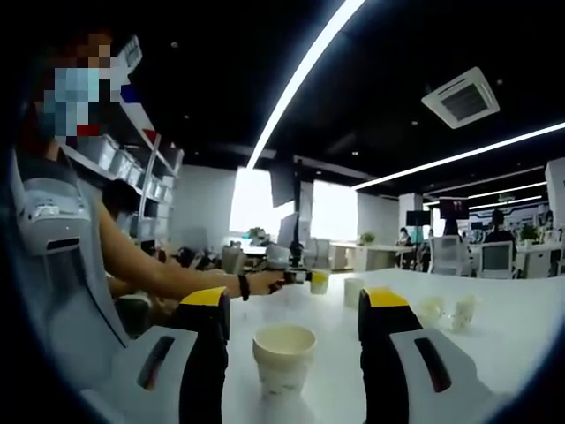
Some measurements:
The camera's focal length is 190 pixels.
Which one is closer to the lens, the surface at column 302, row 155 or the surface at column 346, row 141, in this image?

Of the surface at column 302, row 155 and the surface at column 346, row 141, the lower depth value goes to the surface at column 346, row 141.

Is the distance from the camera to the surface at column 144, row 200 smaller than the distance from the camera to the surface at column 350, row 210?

Yes

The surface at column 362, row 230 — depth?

The depth of the surface at column 362, row 230 is 6.0m.

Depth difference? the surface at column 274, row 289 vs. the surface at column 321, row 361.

The range offset of the surface at column 274, row 289 beyond the surface at column 321, row 361 is 0.3m.

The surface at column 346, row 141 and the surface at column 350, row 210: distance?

The surface at column 346, row 141 and the surface at column 350, row 210 are 3.1m apart.

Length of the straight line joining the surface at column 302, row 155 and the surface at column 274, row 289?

The distance from the surface at column 302, row 155 to the surface at column 274, row 289 is 4.2m.

